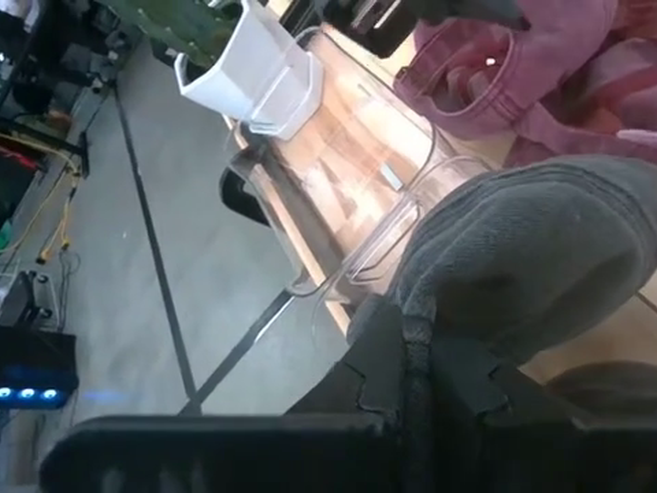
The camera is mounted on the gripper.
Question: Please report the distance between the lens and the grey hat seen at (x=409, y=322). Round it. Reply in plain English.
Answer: Seen from the camera, the grey hat seen at (x=409, y=322) lies at a depth of 0.09 m.

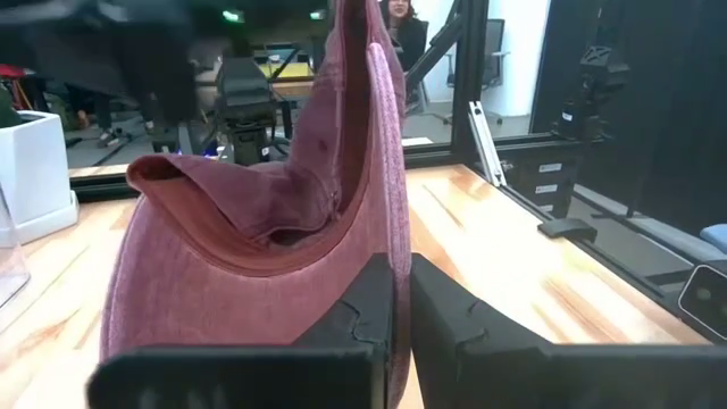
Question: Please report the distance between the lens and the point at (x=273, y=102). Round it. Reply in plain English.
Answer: Seen from the camera, the point at (x=273, y=102) lies at a depth of 0.55 m.

